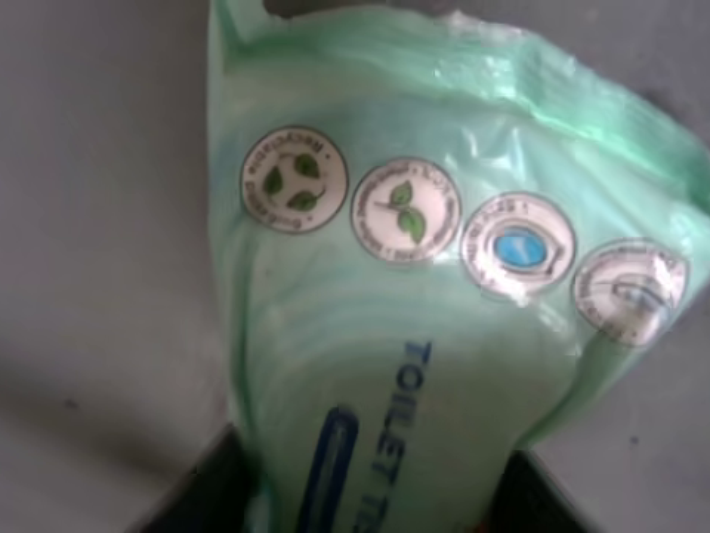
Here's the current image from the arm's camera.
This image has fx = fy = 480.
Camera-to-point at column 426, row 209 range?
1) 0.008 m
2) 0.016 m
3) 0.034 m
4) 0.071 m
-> 4
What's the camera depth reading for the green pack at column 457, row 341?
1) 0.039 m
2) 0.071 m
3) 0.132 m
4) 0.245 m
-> 2
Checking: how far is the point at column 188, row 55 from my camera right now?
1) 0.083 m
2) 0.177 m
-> 1
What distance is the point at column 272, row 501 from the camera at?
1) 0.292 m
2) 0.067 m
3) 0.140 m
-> 2
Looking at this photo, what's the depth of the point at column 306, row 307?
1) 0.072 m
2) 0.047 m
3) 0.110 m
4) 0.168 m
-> 1
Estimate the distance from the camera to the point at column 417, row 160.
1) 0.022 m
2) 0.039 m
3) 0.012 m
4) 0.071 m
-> 4
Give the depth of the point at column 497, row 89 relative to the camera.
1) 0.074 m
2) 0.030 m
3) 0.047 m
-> 1
